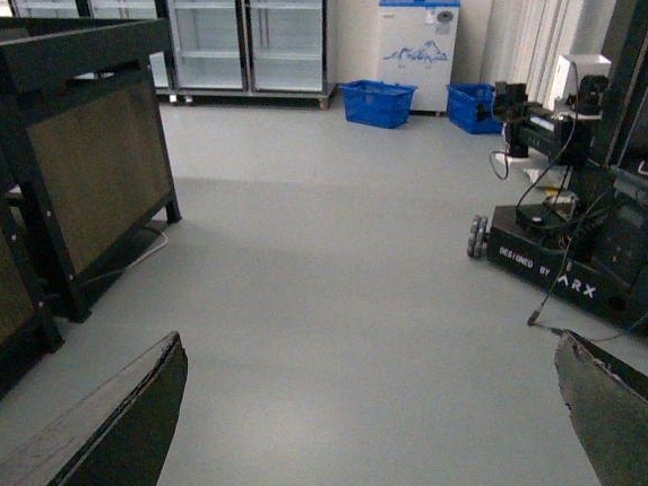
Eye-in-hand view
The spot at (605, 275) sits 118.1cm from the camera.
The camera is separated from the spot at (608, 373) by 8.2cm.
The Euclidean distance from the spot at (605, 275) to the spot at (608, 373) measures 129.9cm.
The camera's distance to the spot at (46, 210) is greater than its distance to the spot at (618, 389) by 103.0cm.
